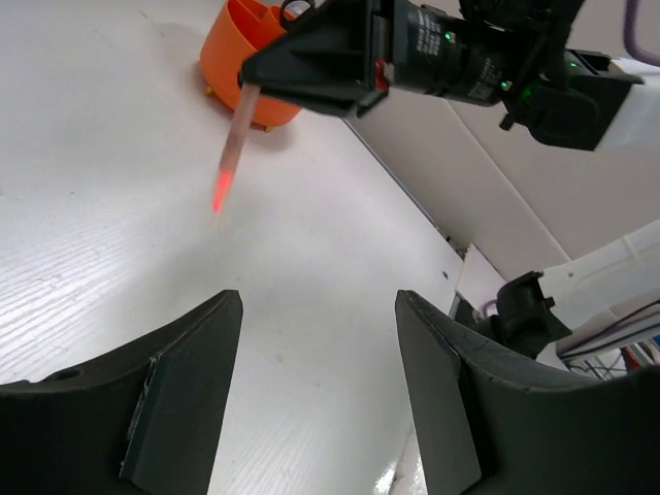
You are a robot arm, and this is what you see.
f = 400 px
* **measured depth of the surface at (x=631, y=139):** 12.5 inches
* **nearer item, the surface at (x=251, y=387) vs the surface at (x=157, y=76):** The surface at (x=251, y=387)
* **spatial distance the surface at (x=251, y=387) to the surface at (x=15, y=175):** 9.6 inches
* **the surface at (x=15, y=175) depth estimate:** 11.8 inches
* **shallower of the surface at (x=197, y=213) and the surface at (x=444, y=194):** The surface at (x=197, y=213)
* **the surface at (x=453, y=221) depth estimate:** 32.1 inches
* **real distance the surface at (x=197, y=213) to the surface at (x=444, y=194):** 21.4 inches
* **straight-line distance the surface at (x=631, y=139) to the surface at (x=157, y=76):** 18.9 inches
